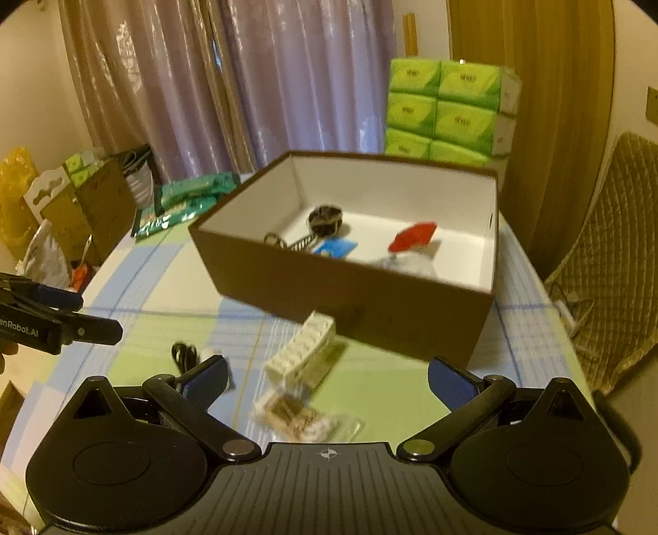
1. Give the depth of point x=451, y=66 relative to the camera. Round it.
Around 41 cm.
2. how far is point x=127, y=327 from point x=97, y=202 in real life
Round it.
I get 97 cm.
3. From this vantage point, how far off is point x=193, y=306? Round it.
Depth: 41 cm.
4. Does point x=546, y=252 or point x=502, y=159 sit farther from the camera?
Point x=546, y=252 lies farther out.
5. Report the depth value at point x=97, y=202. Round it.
Estimated at 97 cm.
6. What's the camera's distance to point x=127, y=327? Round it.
39 cm from the camera.
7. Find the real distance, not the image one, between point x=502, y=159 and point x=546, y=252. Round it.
Somewhere around 51 cm.
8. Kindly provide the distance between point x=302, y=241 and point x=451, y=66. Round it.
Looks like 42 cm.
